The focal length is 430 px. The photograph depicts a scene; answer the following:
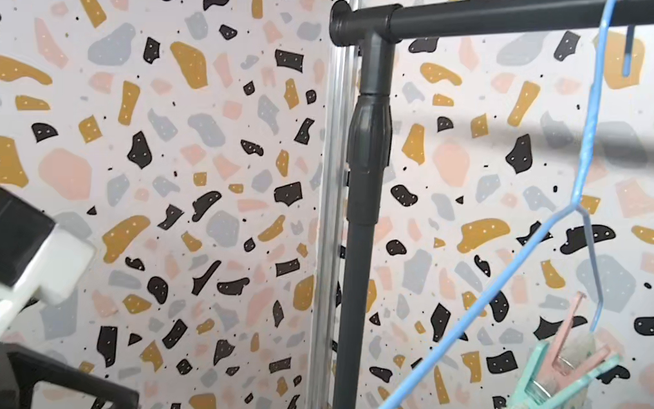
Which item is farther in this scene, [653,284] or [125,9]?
[125,9]

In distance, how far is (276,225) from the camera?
73.1 centimetres

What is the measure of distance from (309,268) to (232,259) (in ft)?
0.558

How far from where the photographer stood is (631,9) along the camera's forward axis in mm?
219

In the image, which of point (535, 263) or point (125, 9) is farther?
point (535, 263)

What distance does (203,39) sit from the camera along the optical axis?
59.2 centimetres

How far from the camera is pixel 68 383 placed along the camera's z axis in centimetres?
20.6

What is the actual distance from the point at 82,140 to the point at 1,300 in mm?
411

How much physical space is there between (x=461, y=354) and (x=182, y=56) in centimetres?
55.8

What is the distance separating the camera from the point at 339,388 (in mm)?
384

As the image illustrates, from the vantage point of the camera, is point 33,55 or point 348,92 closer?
point 33,55

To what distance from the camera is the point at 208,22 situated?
0.594 metres

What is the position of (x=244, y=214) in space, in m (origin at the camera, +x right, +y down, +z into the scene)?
(-0.134, 0.018, 0.686)

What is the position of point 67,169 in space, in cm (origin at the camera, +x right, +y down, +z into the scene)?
(-31.4, -3.9, 50.3)

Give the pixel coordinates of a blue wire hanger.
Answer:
(416, 375)

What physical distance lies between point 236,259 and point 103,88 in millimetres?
300

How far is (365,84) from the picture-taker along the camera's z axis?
0.332 meters

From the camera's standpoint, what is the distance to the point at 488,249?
607 millimetres
